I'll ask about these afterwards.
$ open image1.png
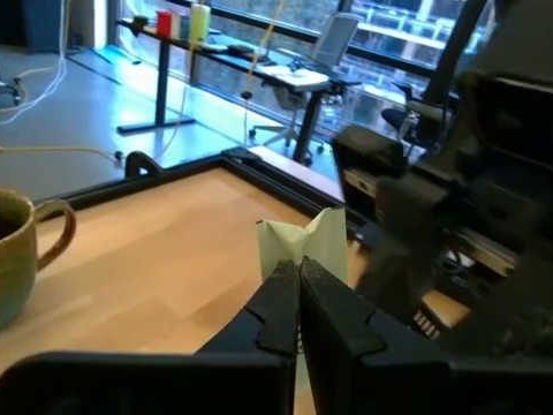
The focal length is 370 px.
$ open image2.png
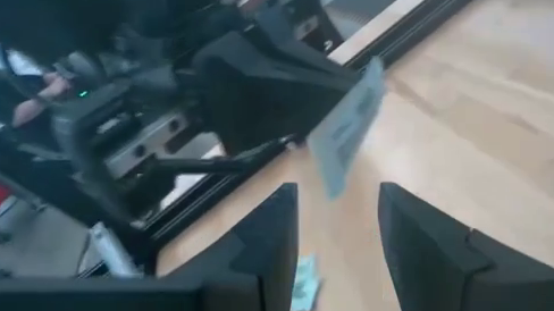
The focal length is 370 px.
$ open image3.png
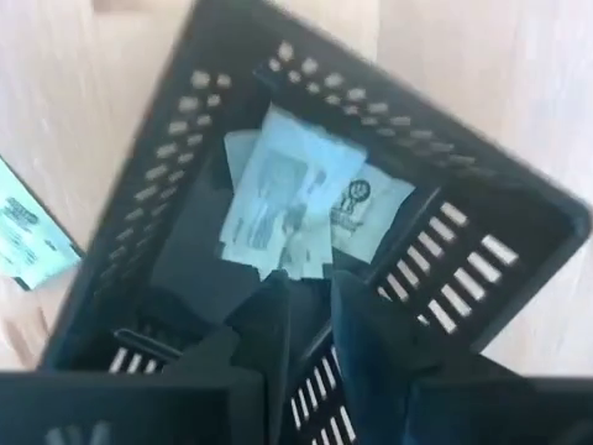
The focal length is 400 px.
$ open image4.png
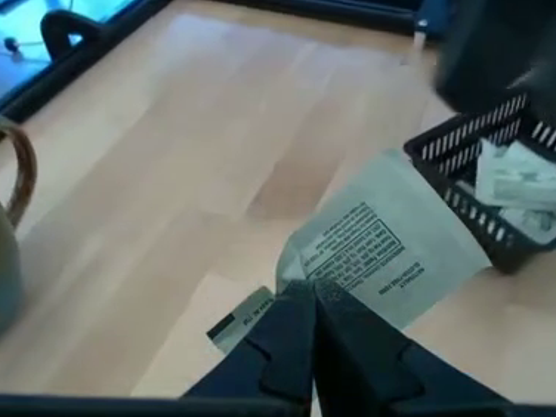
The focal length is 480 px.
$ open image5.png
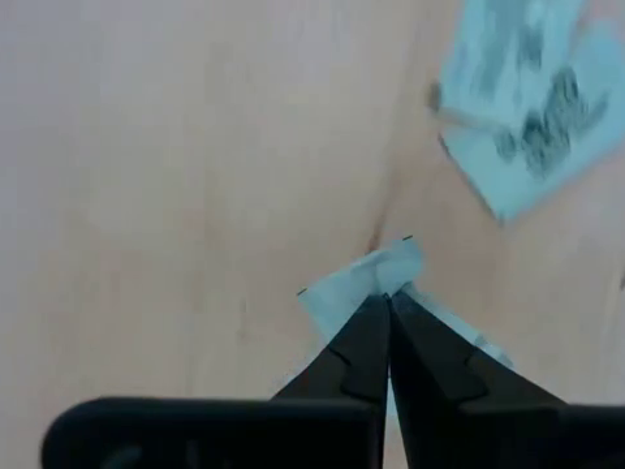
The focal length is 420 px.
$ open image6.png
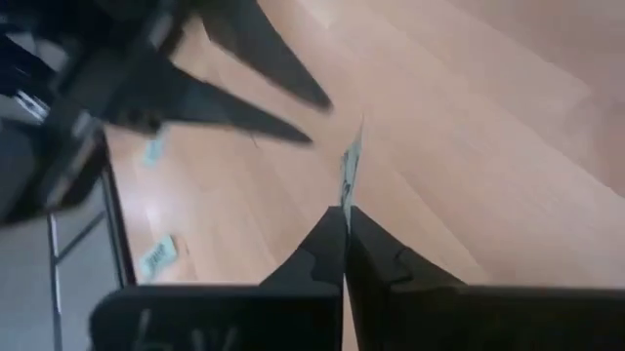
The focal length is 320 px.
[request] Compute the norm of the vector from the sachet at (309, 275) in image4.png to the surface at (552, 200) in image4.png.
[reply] Approx. 0.29 metres.
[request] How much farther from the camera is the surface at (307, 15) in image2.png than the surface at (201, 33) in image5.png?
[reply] 0.11 metres.
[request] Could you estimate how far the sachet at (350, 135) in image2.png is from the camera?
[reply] Approx. 0.15 metres.
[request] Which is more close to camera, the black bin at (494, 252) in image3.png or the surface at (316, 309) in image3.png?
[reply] The black bin at (494, 252) in image3.png.
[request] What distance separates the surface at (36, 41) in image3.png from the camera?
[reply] Approx. 0.13 metres.
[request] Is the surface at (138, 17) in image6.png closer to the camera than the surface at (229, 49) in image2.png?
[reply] Yes.
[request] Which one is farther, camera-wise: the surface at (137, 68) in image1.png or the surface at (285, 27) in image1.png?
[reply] The surface at (137, 68) in image1.png.
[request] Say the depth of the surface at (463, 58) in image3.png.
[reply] Approx. 0.14 metres.
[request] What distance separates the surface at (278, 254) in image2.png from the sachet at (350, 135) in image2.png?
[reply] Approx. 0.09 metres.
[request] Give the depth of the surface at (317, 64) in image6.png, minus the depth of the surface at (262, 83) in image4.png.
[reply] -0.12 metres.
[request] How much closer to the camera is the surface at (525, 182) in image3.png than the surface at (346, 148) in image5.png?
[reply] 0.03 metres.
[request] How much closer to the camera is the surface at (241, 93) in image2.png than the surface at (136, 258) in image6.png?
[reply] 0.23 metres.
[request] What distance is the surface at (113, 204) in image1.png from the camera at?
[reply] Approx. 0.56 metres.
